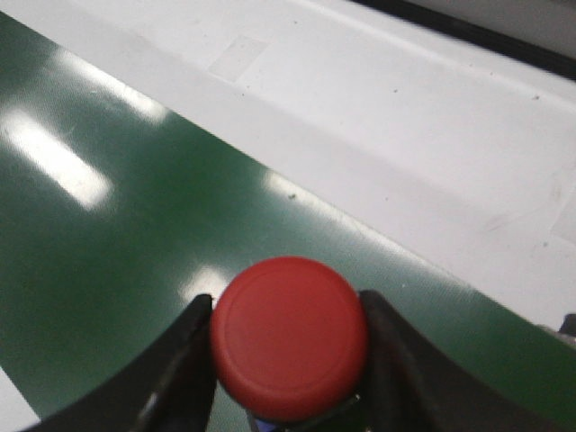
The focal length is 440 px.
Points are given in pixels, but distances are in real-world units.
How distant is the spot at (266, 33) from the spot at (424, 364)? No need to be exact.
350mm
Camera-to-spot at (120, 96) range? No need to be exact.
272mm
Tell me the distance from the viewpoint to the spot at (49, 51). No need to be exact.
307mm
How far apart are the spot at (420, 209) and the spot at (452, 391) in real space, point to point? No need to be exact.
215mm
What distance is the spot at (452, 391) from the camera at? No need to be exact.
70mm
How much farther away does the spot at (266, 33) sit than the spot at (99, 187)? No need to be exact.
139mm
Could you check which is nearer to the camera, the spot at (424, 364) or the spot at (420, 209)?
the spot at (424, 364)
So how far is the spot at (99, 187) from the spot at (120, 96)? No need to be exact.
65mm
